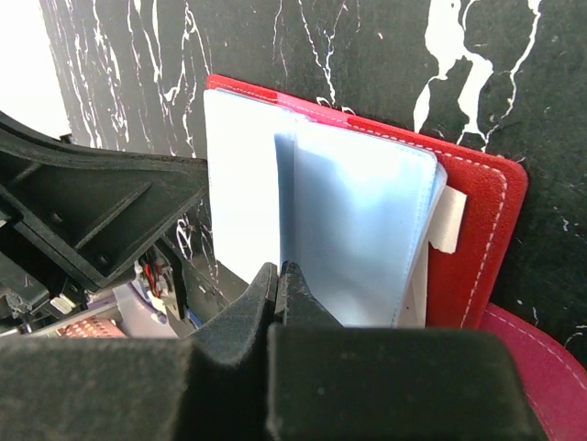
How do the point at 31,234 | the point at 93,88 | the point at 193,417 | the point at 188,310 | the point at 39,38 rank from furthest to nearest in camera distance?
1. the point at 39,38
2. the point at 93,88
3. the point at 188,310
4. the point at 31,234
5. the point at 193,417

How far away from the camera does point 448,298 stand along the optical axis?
117 mm

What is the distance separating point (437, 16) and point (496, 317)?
0.268ft

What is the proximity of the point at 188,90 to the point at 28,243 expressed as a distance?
0.114 m

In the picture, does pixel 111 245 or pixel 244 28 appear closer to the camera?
pixel 244 28

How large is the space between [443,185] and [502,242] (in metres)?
0.021

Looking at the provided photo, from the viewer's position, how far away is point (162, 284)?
0.380 meters

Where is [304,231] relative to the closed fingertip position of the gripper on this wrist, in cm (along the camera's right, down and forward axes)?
(1.0, -1.5, 0.9)

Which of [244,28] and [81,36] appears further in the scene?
[81,36]

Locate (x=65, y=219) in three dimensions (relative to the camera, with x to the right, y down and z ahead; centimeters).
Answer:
(-10.9, -0.1, 19.1)

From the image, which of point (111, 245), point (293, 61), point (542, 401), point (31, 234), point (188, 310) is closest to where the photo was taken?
point (542, 401)

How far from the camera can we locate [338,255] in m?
0.145

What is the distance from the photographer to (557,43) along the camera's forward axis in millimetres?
82

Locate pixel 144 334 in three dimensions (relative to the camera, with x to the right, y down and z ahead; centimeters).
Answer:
(-21.7, 16.6, 57.8)

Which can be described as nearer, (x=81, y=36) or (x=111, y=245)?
(x=111, y=245)

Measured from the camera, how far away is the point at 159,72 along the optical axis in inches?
10.05

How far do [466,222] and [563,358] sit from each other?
4.1 centimetres

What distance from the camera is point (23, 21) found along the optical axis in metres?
0.530

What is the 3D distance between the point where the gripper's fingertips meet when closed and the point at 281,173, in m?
0.038

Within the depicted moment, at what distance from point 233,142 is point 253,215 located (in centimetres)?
3.5

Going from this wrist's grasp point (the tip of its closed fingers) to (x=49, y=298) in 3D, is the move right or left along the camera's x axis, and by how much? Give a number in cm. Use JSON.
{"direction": "left", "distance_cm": 10.3}

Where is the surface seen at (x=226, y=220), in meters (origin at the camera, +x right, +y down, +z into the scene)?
(-0.035, 0.000, 0.207)

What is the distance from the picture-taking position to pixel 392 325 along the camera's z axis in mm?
131

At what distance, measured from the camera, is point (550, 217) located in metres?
0.093

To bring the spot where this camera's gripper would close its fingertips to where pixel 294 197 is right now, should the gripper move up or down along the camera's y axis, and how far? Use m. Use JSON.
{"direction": "up", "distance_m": 0.028}

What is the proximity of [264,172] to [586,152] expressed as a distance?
0.117m

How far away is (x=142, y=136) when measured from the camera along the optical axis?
318 millimetres
